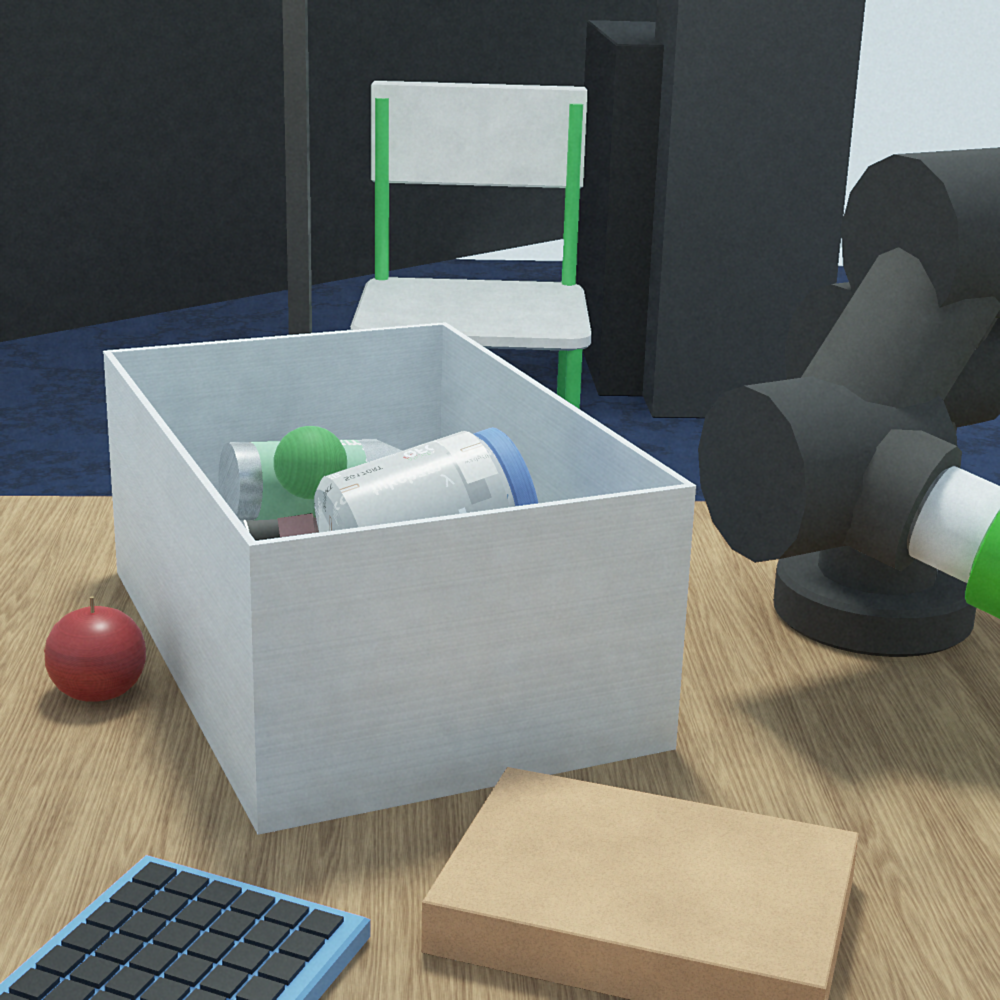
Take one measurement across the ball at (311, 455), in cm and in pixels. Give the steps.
True span ≈ 4.5 cm
Edges: (281, 483), (334, 435)
Span in pixels = sqrt((334 - 281)^2 + (483 - 435)^2) = 72 px
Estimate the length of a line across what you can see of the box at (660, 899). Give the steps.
True span ≈ 19.3 cm
Edges: (448, 860), (841, 934)
Span in pixels = sqrt((841 - 448)^2 + (934 - 860)^2) = 400 px
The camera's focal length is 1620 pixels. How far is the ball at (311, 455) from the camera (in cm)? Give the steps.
Distance = focal length * true span / span in pixels = 1620 * 4.5 / 72 = 101.2 cm
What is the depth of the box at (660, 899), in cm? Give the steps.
Distance = focal length * true span / span in pixels = 1620 * 19.3 / 400 = 78.2 cm
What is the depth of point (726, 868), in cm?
81.0
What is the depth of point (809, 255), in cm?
386.0
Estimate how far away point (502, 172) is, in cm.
322.1
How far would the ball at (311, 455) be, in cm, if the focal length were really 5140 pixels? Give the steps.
Distance = focal length * true span / span in pixels = 5140 * 4.5 / 72 = 321.2 cm
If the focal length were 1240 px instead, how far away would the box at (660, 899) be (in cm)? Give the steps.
Distance = focal length * true span / span in pixels = 1240 * 19.3 / 400 = 59.8 cm
